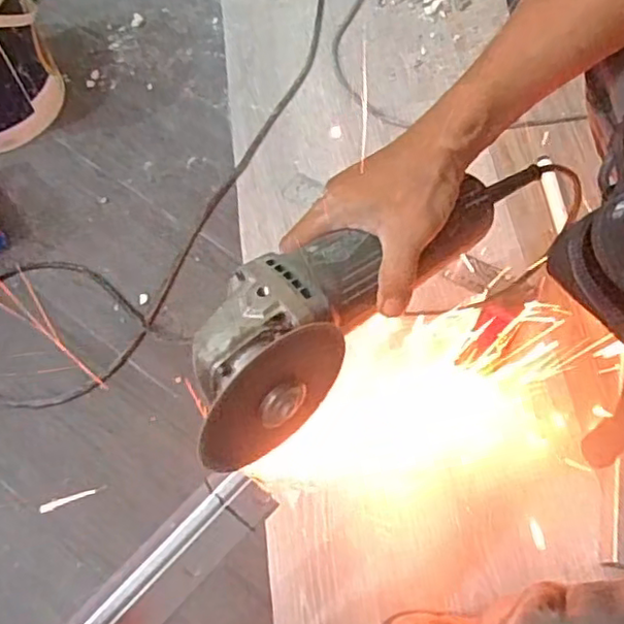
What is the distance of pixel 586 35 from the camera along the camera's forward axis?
358 mm

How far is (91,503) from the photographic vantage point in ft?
2.052

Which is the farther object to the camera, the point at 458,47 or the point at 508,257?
the point at 458,47

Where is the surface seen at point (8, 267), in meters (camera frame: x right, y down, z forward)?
(-0.325, -0.051, 0.712)

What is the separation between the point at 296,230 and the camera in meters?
0.428

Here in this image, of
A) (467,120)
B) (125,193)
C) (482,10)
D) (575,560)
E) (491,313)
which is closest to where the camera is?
(467,120)

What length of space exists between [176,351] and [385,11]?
0.543 m

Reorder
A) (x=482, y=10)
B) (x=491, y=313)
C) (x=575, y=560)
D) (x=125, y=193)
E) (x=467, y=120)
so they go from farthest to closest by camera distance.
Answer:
1. (x=482, y=10)
2. (x=125, y=193)
3. (x=491, y=313)
4. (x=575, y=560)
5. (x=467, y=120)

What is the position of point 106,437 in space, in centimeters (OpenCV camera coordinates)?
(-19.5, 11.7, 64.8)

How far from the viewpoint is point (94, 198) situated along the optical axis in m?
0.754

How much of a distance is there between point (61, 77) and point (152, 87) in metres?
0.108

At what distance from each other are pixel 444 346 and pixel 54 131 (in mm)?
534

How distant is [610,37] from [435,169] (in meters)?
0.128

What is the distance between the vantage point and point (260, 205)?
73.7cm

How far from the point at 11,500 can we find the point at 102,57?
21.62 inches

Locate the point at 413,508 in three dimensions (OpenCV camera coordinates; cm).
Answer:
(9.1, 17.2, 59.8)

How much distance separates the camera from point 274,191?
74.5 centimetres

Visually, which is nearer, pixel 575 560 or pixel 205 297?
pixel 575 560

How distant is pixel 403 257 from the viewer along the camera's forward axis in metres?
0.397

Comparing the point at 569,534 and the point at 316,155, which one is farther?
the point at 316,155

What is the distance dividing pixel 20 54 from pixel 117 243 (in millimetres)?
239

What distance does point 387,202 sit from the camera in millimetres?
400

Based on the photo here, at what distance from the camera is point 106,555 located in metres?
0.608
